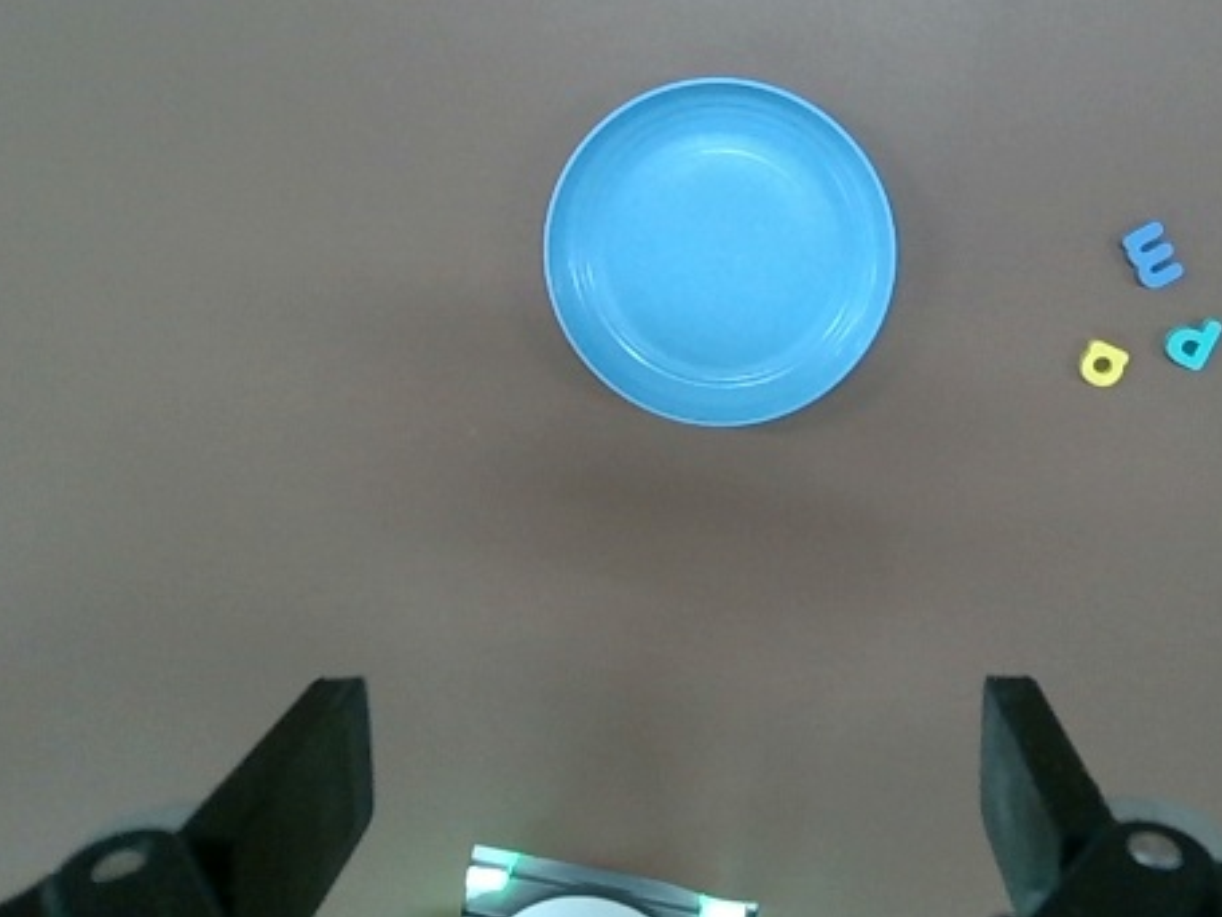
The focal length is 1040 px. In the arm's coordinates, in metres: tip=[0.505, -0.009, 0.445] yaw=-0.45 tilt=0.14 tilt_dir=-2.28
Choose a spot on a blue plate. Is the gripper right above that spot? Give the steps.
Blue plate: at (722, 253)
Spot straight below the gripper: (755, 241)
Offset right in the image ≈ -0.019 m
Offset up in the image ≈ -0.007 m
Image right, in the arm's axes = (cos(yaw), sin(yaw)) = (cos(-0.45), sin(-0.45)) = (0.900, -0.435)
Image up, in the arm's axes = (-sin(yaw), cos(yaw)) = (0.435, 0.900)
Move = offset right × image right + offset up × image up = -0.019 × (0.900, -0.435) + (-0.007) × (0.435, 0.900) = (-0.020, 0.002) m
Goal = tip + move = (0.505, -0.009) + (-0.020, 0.002) = (0.485, -0.007) m
Length of the move = √((-0.020)² + 0.002²) = 0.02010 m
Lined up (within 0.02 m)? 0.02010 ≥ 0.02, so no
